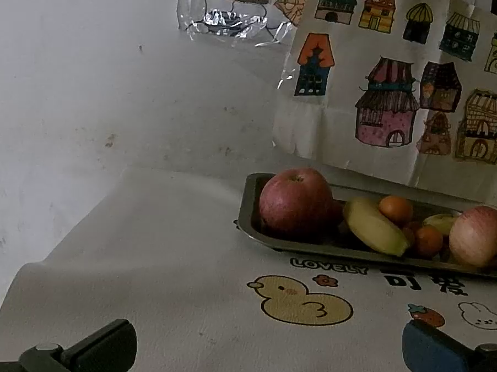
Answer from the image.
Suppose the planner mirrors the frame horizontally. Which side, right or left, holds the banana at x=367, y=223?

left

To slide the banana away from the centre of the photo, which side of it should I push, right or left?

left

